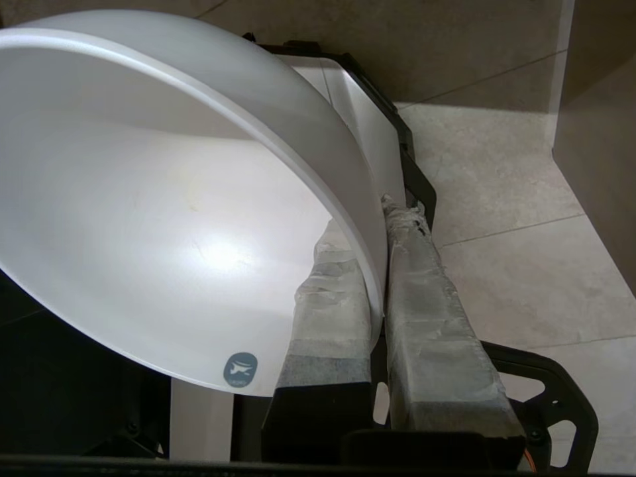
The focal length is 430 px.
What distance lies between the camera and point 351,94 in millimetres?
667

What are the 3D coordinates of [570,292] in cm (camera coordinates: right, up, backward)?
(58.6, -12.5, -95.6)

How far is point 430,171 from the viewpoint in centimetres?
93.3

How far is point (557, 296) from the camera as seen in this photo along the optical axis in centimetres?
96.9

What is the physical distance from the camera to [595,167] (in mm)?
546

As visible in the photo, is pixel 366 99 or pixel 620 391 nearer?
pixel 366 99

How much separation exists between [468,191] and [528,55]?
11.38 inches

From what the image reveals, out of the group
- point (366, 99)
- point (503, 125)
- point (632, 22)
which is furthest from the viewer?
point (503, 125)

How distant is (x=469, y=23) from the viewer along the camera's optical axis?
31.37 inches

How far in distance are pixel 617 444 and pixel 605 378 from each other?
0.794 feet

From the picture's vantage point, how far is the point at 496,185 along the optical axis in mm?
903

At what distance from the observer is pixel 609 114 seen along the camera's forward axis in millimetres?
504

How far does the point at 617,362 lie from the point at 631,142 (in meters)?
0.803

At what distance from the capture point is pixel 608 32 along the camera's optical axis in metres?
0.524

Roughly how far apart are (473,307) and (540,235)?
24.3 centimetres

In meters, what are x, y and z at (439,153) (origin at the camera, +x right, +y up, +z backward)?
(0.263, 0.184, -0.912)

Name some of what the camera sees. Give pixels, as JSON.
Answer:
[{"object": "dish", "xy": [131, 199]}]
